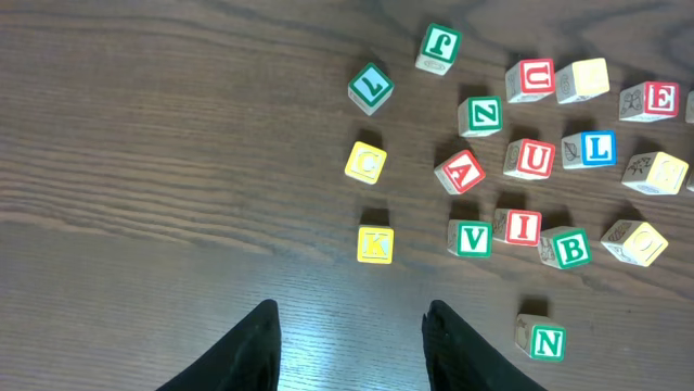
[request] sideways offset the yellow-lettered cube seen at (367, 156) vs gripper
Report lengths in m.
[reply] right 0.016 metres
[request] How far is the yellow-lettered cube seen at (367, 156) in front of your fingers, counting only the gripper's forward direction in m?
[reply] about 0.221 metres
